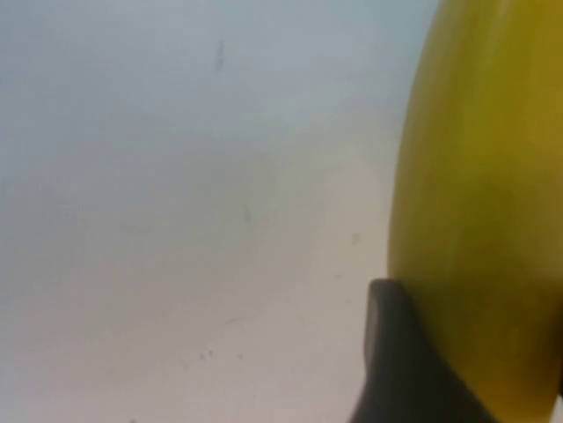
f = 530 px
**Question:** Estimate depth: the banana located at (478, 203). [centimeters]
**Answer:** 10.9 centimeters

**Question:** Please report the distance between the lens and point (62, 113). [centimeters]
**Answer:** 22.2 centimeters

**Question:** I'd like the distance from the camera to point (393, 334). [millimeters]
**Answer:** 91 millimeters

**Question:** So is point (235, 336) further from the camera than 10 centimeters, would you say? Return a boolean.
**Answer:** True

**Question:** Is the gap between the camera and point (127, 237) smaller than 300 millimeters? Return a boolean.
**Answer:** True

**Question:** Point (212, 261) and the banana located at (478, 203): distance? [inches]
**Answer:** 5.1 inches

